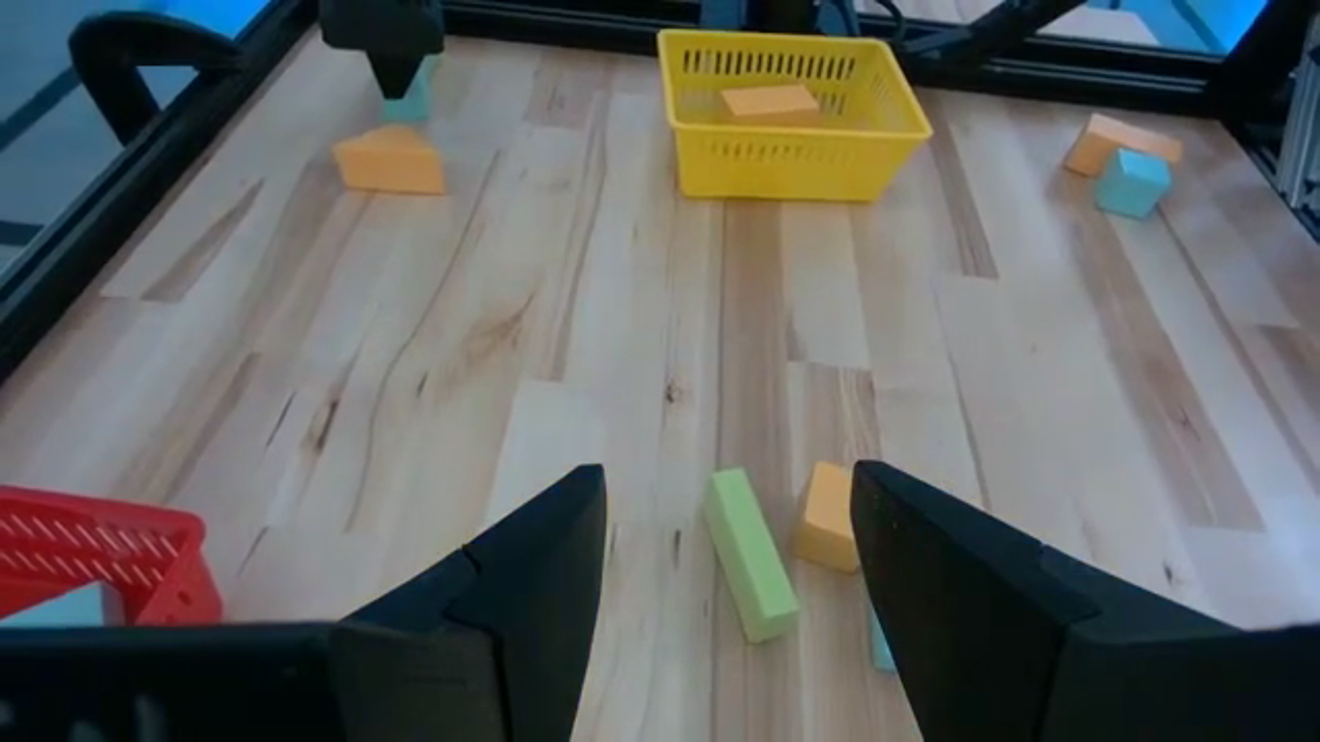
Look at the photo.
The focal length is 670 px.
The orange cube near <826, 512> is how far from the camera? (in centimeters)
25.8 centimeters

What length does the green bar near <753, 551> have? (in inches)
2.6 inches

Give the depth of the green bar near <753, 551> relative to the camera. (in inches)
9.8 inches

